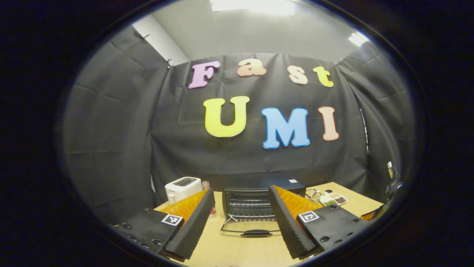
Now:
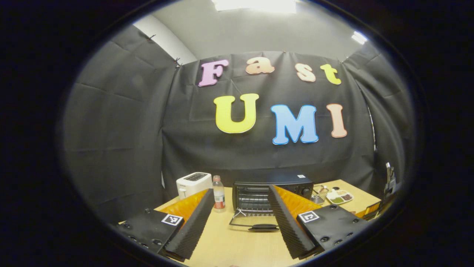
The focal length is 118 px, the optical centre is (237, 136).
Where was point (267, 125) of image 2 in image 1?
[258, 128]
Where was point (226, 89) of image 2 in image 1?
[217, 91]
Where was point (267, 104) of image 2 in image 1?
[257, 107]
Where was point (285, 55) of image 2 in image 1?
[278, 57]
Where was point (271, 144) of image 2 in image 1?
[262, 147]
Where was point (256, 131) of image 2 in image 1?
[246, 135]
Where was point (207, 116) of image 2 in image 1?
[196, 120]
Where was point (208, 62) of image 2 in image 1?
[199, 63]
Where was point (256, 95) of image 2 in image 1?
[247, 98]
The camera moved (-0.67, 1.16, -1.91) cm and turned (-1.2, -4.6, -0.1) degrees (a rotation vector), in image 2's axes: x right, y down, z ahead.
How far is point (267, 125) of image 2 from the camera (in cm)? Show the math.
Same point in image 1: (258, 128)
Lens distortion: small
Corrected for the turn = (258, 128) rotated by (1.2, 4.6, 0.1) degrees = (268, 125)
Disparity in x = 268 - 267 = 1 px, too small to triangulate
Depth by eye: about 81.5 cm
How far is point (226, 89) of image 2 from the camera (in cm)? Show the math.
Same point in image 1: (217, 91)
Lens distortion: too large to triangulate
Depth by eye: about 90.6 cm
